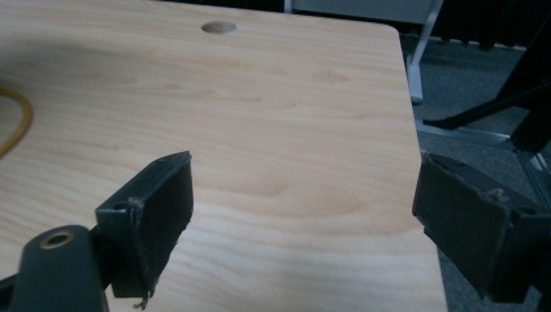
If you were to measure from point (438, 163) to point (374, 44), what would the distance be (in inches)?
13.04

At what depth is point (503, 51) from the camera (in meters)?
1.813

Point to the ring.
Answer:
[18, 124]

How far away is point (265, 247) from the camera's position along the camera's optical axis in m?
0.161

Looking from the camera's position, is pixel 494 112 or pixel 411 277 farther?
pixel 494 112

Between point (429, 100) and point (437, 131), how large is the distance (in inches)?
10.02

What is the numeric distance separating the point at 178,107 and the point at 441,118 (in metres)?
1.308

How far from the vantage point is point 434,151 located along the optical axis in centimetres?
109.9

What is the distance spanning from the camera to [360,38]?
1.267ft

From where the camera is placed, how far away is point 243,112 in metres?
0.255

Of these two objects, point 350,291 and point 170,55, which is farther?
point 170,55

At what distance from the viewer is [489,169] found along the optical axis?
1.034 m

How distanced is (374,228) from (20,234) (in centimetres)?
20.9

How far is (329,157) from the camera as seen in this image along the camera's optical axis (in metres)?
0.215

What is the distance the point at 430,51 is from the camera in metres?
1.784

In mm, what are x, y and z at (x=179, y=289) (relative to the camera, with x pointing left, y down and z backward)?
(48, 68, -143)

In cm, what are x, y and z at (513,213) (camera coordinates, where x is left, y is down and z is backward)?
(-5.3, 1.3, -6.2)
